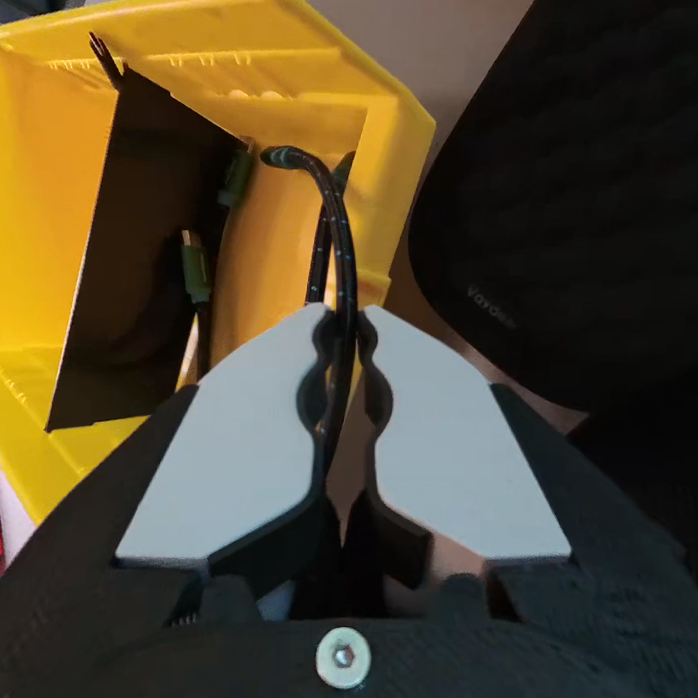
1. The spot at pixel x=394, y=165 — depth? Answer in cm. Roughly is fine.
roughly 17 centimeters
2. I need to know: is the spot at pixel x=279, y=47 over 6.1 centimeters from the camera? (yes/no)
yes
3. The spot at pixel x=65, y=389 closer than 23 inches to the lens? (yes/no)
yes
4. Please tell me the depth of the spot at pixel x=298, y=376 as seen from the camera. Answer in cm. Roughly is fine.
roughly 10 centimeters
